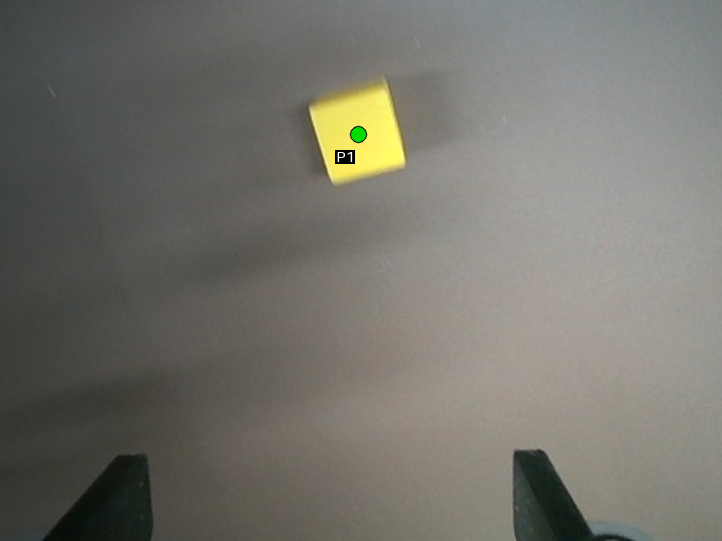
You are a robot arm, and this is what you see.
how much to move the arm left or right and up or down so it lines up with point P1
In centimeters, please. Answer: Right: 0.4 cm, then up: 9.7 cm.
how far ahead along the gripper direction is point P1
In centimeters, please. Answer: 23.8 cm.
